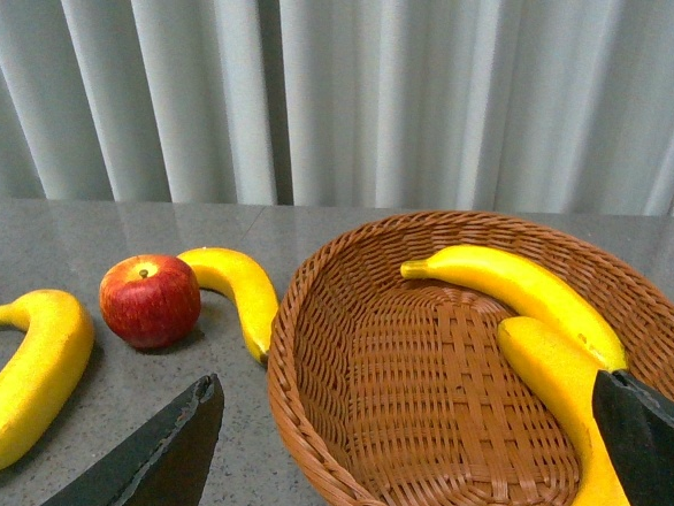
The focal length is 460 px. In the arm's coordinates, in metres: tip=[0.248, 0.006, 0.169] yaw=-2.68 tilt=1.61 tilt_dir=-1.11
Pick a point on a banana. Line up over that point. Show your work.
Banana: at (28, 393)
Where the gripper would land: below the image
Offset right in the image ≈ -0.208 m
Offset up in the image ≈ 0.130 m
Image right, in the arm's axes = (cos(yaw), sin(yaw)) = (cos(-2.68), sin(-2.68)) = (-0.895, -0.445)
Image up, in the arm's axes = (-sin(yaw), cos(yaw)) = (0.445, -0.895)
Move = offset right * image right + offset up * image up = -0.208 * (-0.895, -0.445) + 0.130 * (0.445, -0.895) = (0.244, -0.024) m
Target = tip + move = (0.248, 0.006) + (0.244, -0.024) = (0.492, -0.018) m
Length of the move = sqrt(0.244^2 + (-0.024)^2) = 0.245 m
Already lined up (within 0.02 m)? 0.245 >= 0.02, so no
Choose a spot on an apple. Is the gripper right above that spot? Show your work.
Apple: at (147, 292)
Where the gripper would land: below the image
Offset right in the image ≈ -0.160 m
Offset up in the image ≈ 0.207 m
Image right, in the arm's axes = (cos(yaw), sin(yaw)) = (cos(-2.68), sin(-2.68)) = (-0.895, -0.445)
Image up, in the arm's axes = (-sin(yaw), cos(yaw)) = (0.445, -0.895)
Move = offset right * image right + offset up * image up = -0.160 * (-0.895, -0.445) + 0.207 * (0.445, -0.895) = (0.235, -0.114) m
Target = tip + move = (0.248, 0.006) + (0.235, -0.114) = (0.483, -0.108) m
Length of the move = sqrt(0.235^2 + (-0.114)^2) = 0.261 m
Lined up (within 0.02 m)? 0.261 >= 0.02, so no
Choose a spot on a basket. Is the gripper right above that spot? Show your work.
Basket: at (406, 419)
Where the gripper would land: below the image
Offset right in the image ≈ 0.019 m
Offset up in the image ≈ 0.131 m
Image right, in the arm's axes = (cos(yaw), sin(yaw)) = (cos(-2.68), sin(-2.68)) = (-0.895, -0.445)
Image up, in the arm's axes = (-sin(yaw), cos(yaw)) = (0.445, -0.895)
Move = offset right * image right + offset up * image up = 0.019 * (-0.895, -0.445) + 0.131 * (0.445, -0.895) = (0.041, -0.126) m
Target = tip + move = (0.248, 0.006) + (0.041, -0.126) = (0.289, -0.120) m
Length of the move = sqrt(0.041^2 + (-0.126)^2) = 0.133 m
Lined up (within 0.02 m)? 0.133 >= 0.02, so no
